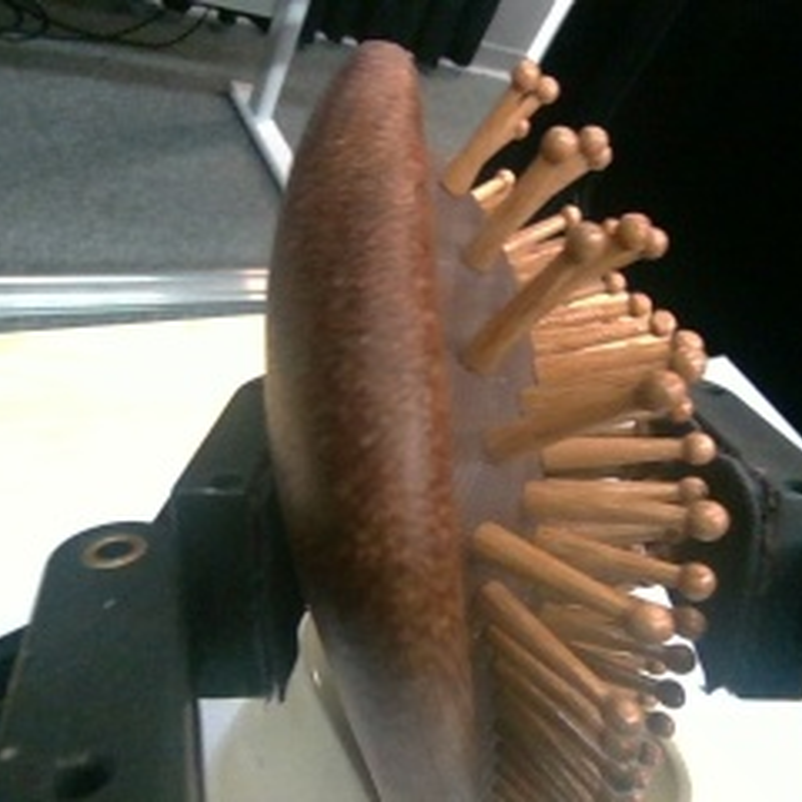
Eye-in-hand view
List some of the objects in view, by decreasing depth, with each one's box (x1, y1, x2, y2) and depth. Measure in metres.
- white metal table leg: [231, 0, 307, 187]; 1.610 m
- black curtain: [481, 0, 688, 211]; 1.292 m

